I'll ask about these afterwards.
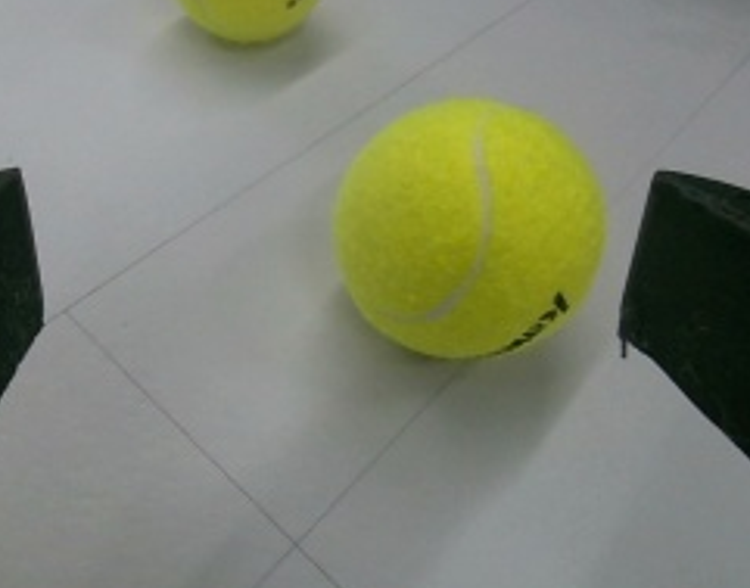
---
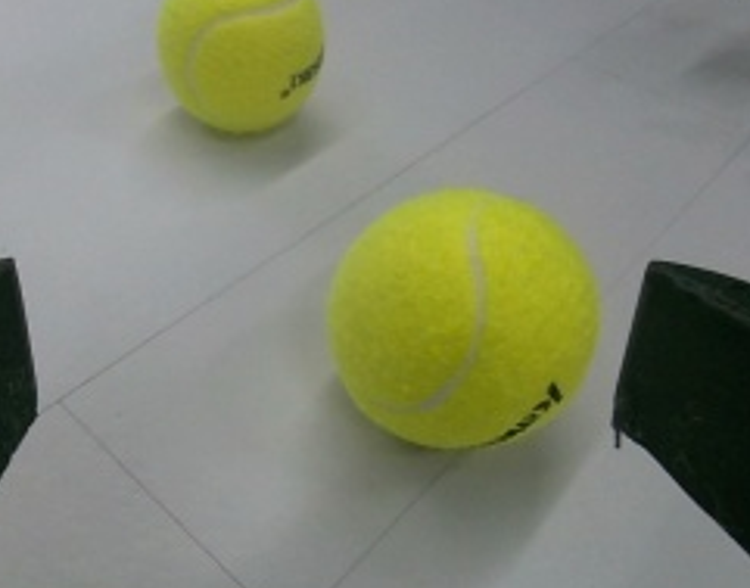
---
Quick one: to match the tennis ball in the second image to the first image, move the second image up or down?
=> up
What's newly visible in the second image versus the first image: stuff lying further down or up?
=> up
